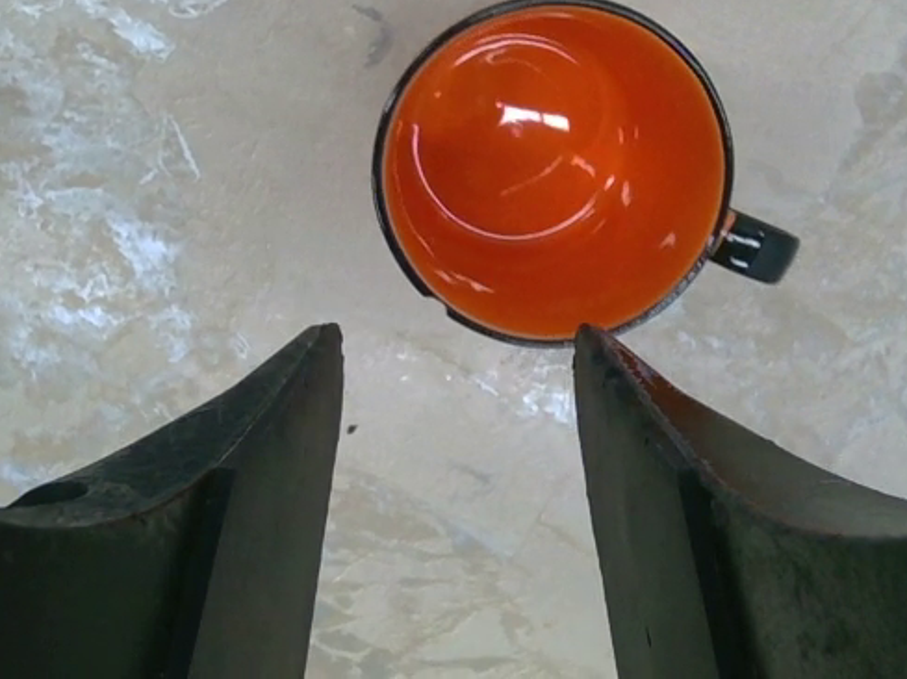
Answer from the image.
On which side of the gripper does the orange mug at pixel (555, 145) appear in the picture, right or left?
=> right
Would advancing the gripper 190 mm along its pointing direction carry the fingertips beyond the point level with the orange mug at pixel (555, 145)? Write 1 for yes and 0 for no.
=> 1
